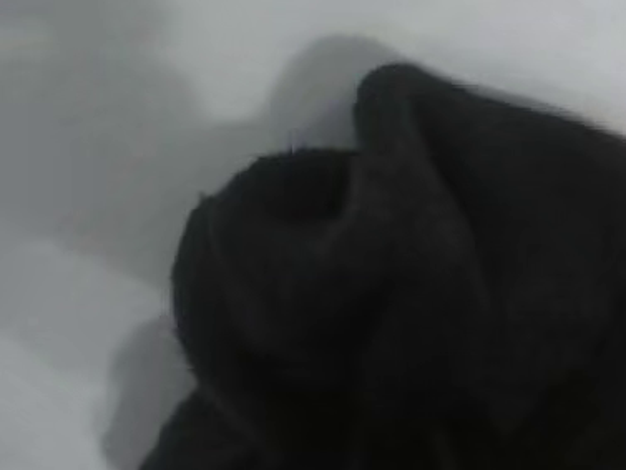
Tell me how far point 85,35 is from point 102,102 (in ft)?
0.033

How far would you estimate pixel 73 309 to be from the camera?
143 millimetres

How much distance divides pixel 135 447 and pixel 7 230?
42 mm

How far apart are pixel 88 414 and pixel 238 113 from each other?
57 mm

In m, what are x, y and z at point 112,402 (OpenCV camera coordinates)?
(-0.033, 0.028, 0.146)

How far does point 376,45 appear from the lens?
128 mm

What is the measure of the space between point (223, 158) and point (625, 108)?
0.062m

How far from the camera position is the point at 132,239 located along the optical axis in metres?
0.140

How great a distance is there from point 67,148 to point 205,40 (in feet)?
0.092

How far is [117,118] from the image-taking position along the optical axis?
13.5 cm

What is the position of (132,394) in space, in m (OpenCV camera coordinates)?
(-0.030, 0.027, 0.146)

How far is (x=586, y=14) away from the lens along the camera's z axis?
12.4cm

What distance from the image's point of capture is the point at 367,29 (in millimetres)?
127

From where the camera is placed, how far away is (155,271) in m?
0.141

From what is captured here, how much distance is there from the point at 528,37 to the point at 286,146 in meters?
0.041

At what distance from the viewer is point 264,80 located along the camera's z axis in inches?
5.15

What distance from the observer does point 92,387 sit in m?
0.146

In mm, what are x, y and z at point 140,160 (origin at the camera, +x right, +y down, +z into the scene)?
(-27, -12, 136)
